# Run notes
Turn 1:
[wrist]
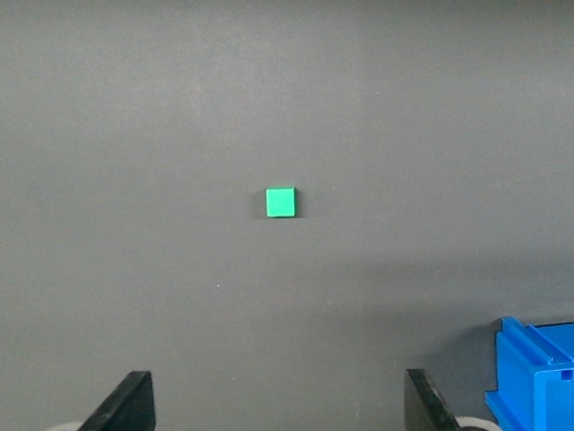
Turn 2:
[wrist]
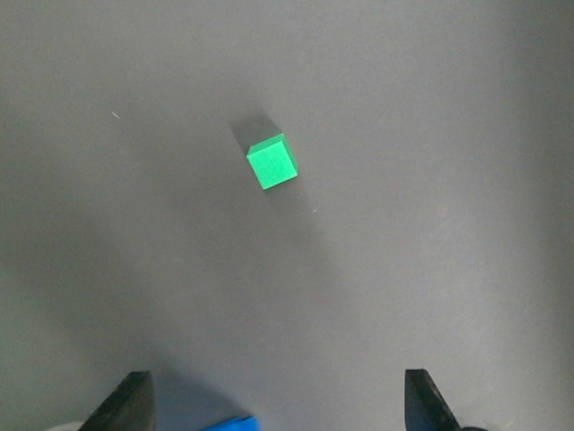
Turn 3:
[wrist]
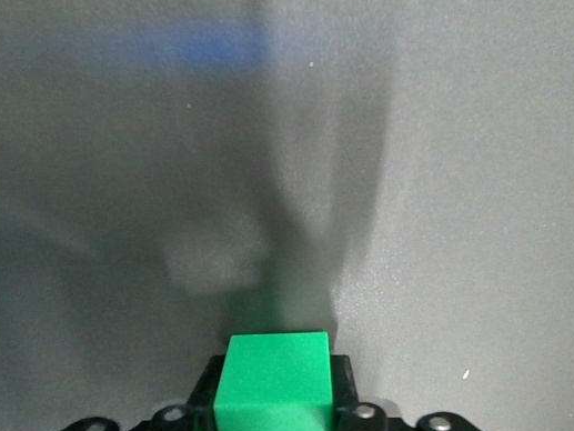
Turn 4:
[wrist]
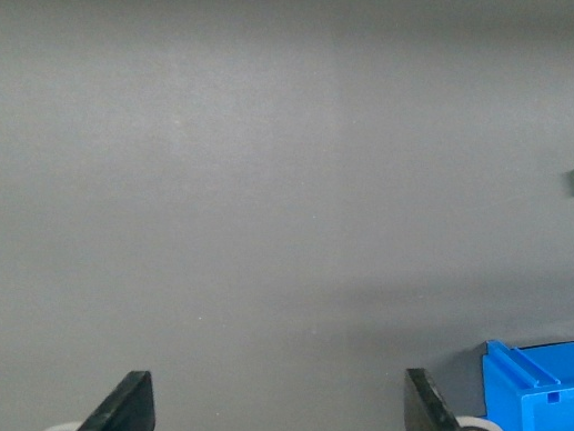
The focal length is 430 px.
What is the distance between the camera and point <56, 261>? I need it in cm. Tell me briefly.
Looking through the camera, point <56, 261> is about 59.9 centimetres away.
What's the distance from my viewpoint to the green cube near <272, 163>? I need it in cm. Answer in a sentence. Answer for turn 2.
The camera's distance to the green cube near <272, 163> comes out to 39.9 centimetres.
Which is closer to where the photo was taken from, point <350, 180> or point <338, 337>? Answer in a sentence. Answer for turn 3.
Of point <350, 180> and point <338, 337>, the one in front from the camera's view is point <350, 180>.
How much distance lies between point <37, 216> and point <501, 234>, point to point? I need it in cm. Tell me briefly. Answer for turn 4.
Point <37, 216> and point <501, 234> sit about 63.5 centimetres from each other.
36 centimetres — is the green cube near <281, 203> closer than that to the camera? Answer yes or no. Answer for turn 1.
No.
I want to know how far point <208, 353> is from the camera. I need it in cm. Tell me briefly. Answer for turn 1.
Measured from the camera, point <208, 353> is 62.9 centimetres away.
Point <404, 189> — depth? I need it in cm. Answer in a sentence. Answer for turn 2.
Seen from the camera, point <404, 189> lies at a depth of 43.9 centimetres.
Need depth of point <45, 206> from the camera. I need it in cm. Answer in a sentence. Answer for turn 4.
As far as I can tell, point <45, 206> is 59.3 centimetres from the camera.
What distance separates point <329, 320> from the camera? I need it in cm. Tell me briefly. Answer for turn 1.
The image puts point <329, 320> at a depth of 61.0 centimetres.
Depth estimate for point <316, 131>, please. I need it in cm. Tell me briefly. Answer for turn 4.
In camera coordinates, point <316, 131> has a depth of 57.6 centimetres.
